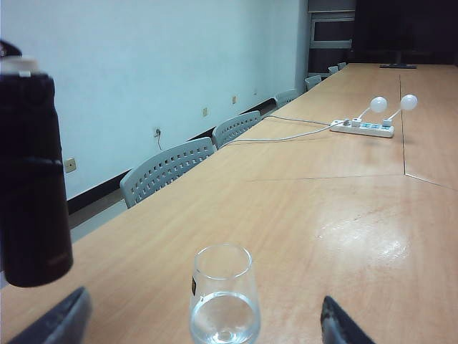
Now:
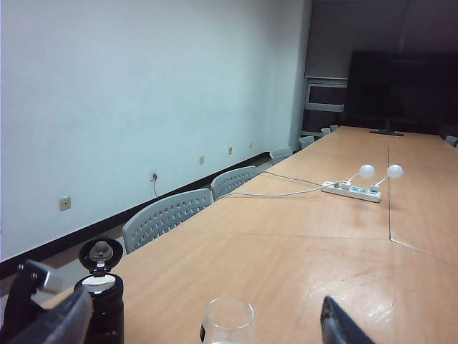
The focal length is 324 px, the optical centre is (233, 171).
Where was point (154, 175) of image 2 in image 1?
[158, 130]
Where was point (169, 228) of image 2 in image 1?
[172, 180]
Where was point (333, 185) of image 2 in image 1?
[342, 124]
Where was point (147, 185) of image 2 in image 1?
[151, 141]
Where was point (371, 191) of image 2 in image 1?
[383, 126]
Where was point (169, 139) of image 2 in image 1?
[168, 91]
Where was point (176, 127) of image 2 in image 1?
[174, 78]
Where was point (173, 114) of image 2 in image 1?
[170, 64]
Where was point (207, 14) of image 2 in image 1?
out of view
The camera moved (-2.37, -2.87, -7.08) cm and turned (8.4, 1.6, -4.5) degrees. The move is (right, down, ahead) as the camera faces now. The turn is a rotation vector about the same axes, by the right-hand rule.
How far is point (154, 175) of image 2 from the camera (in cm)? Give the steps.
Same point in image 1: (158, 130)
Lens distortion: small
Without the rotation = (158, 130) rotated by (-8.4, -1.6, 4.5) degrees = (151, 171)
Shift in y = 171 − 175 = -4 px, too small to triangulate
Depth ≈ 334.7 cm
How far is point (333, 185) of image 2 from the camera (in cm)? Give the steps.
Same point in image 1: (342, 124)
Lens distortion: small
Without the rotation = (342, 124) rotated by (-8.4, -1.6, 4.5) degrees = (333, 180)
Shift in y = 180 − 185 = -5 px, too small to triangulate
Depth ≈ 170.8 cm
